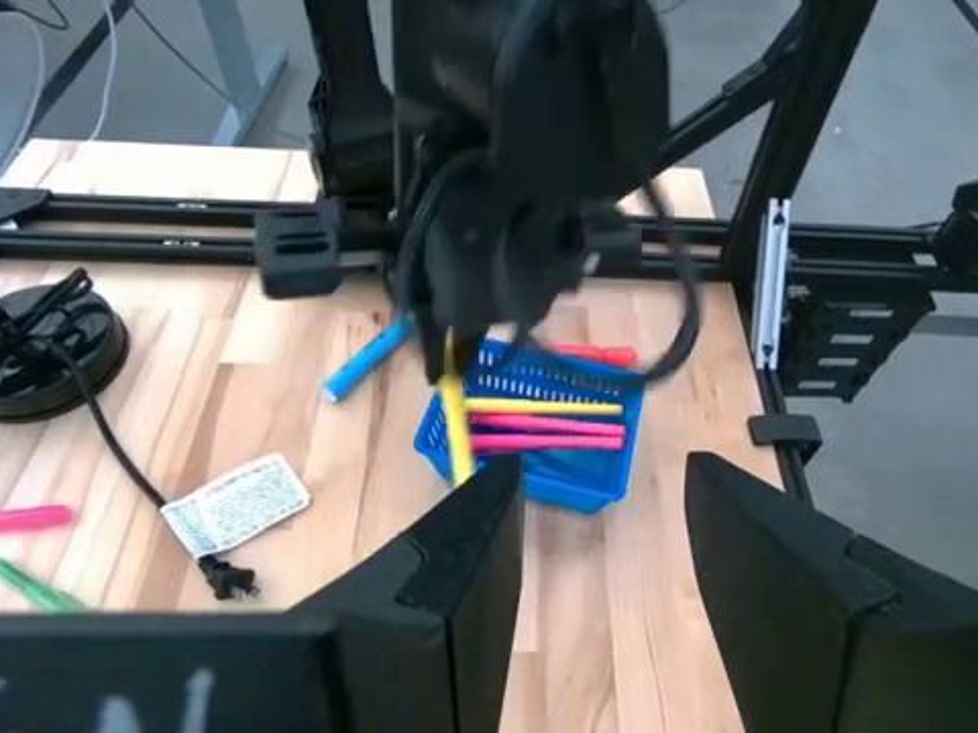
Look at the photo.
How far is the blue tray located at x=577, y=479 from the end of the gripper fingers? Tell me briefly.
40.6 centimetres away.

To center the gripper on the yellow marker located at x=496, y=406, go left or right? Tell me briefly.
Going by the photo, left.

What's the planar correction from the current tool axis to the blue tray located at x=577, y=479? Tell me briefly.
Move the gripper 1.0 centimetres right and 19.7 centimetres down.

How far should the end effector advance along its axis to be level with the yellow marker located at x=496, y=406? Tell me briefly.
39.0 centimetres from the fingertips.

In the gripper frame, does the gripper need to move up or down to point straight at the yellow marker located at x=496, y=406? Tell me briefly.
Move down.

